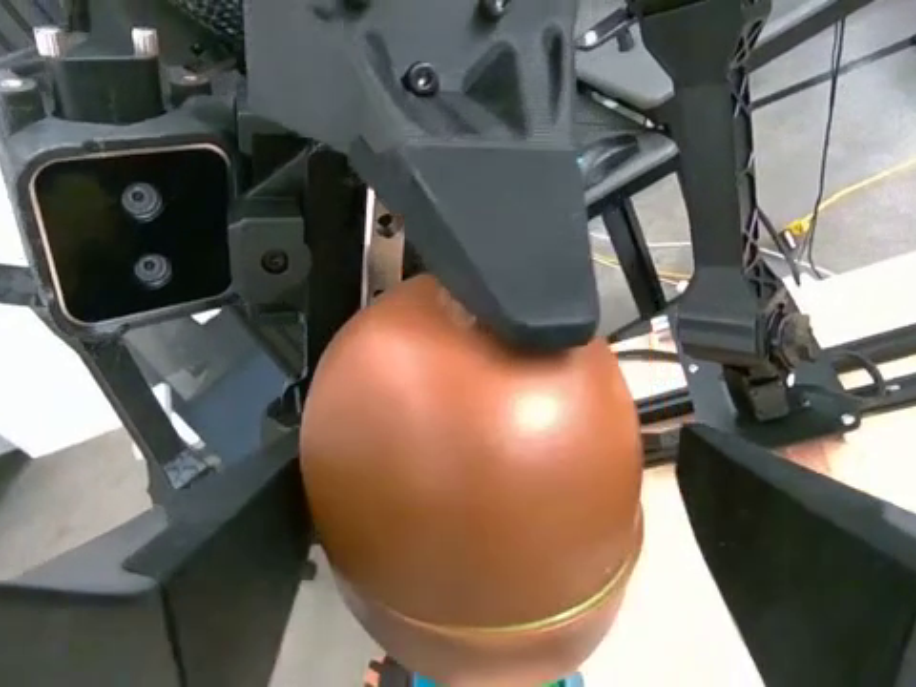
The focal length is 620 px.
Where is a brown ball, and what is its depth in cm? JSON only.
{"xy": [470, 458], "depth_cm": 7.6}
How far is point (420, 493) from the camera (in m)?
0.078
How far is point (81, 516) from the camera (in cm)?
278.7
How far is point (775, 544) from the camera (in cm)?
7.8
